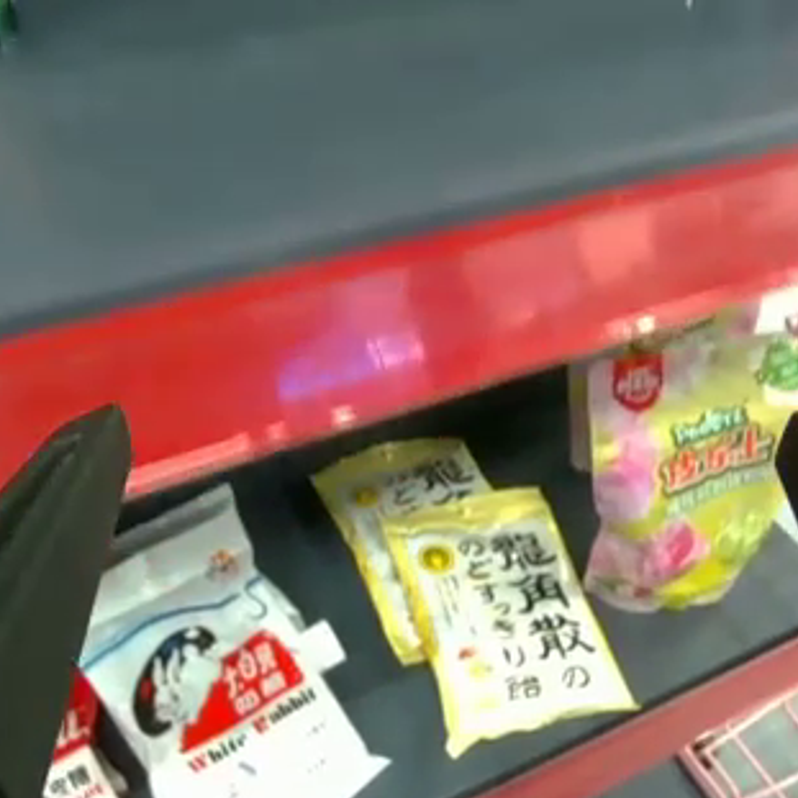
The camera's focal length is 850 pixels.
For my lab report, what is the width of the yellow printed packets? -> 0.123 m
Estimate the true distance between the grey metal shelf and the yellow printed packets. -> 0.413 m
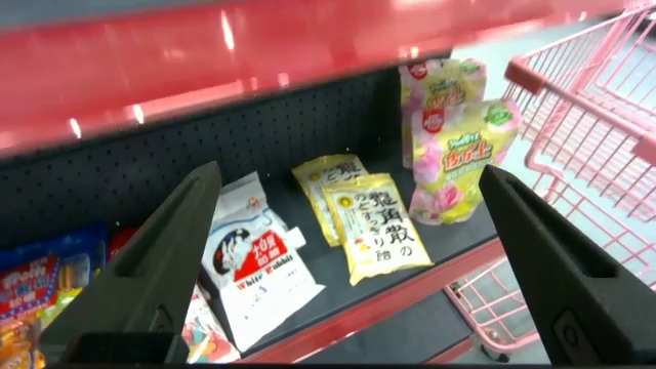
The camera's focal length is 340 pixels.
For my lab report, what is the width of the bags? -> 0.123 m
